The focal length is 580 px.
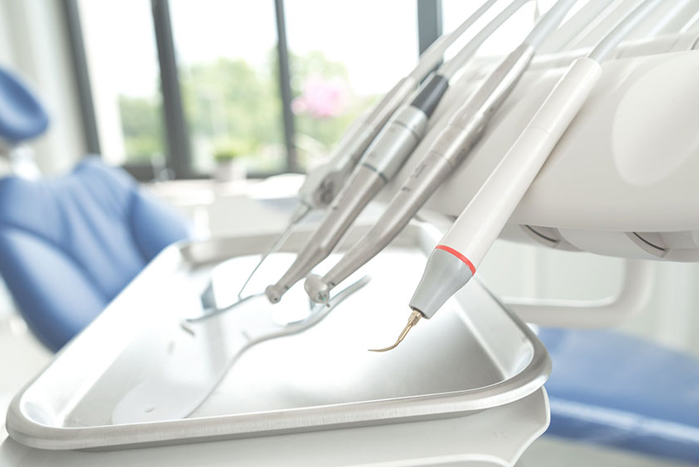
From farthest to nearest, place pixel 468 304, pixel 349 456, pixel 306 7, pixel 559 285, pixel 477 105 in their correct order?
pixel 306 7 > pixel 559 285 > pixel 468 304 > pixel 477 105 > pixel 349 456

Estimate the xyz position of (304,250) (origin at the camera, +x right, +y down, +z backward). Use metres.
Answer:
(-0.02, 0.01, -0.29)

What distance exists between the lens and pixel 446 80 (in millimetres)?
331

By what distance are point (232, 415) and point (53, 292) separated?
0.85 meters

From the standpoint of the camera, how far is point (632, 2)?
0.98 ft

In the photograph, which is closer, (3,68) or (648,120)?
(648,120)

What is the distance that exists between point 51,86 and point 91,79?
154 mm

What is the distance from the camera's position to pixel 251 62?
222cm

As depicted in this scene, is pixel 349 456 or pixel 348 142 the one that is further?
pixel 348 142

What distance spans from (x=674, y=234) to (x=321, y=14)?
204cm

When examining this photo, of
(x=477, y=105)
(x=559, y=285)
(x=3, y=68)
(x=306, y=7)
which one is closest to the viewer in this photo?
(x=477, y=105)

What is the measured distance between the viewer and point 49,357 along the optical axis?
1.42 metres

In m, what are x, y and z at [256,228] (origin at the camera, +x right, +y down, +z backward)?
(-0.32, -0.02, -1.98)

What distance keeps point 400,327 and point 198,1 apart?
2192mm

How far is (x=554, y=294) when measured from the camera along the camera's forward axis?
1509 millimetres

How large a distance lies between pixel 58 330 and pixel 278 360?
30.0 inches

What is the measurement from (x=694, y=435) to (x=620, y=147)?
0.82 meters

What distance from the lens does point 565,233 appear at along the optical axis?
245 mm

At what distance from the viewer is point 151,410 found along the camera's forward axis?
0.25 meters

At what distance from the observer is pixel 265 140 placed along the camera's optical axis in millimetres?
2318

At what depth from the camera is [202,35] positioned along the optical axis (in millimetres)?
2232

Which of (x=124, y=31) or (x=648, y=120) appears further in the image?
(x=124, y=31)

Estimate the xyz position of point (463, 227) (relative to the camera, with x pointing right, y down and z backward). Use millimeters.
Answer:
(42, -2, -218)
